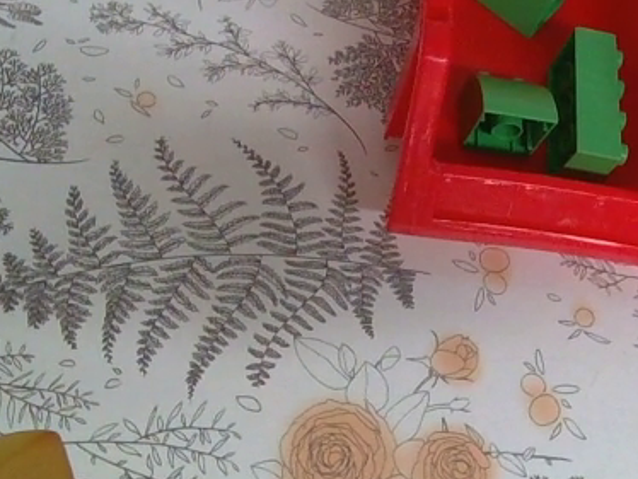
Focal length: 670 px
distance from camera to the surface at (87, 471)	23 centimeters.
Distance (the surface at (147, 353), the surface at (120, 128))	9 centimeters.
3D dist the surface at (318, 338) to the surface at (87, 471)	9 centimeters.
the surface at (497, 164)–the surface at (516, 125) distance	2 centimeters.
